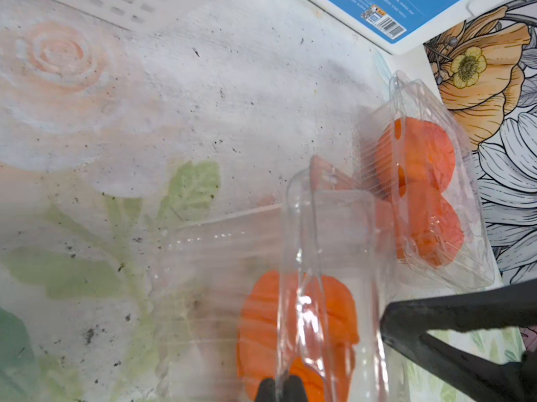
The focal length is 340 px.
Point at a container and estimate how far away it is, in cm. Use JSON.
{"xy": [204, 283], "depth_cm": 18.7}
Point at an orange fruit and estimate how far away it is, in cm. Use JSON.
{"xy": [429, 149], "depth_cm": 30.4}
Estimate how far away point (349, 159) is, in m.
0.318
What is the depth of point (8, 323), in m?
0.131
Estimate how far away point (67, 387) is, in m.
0.138
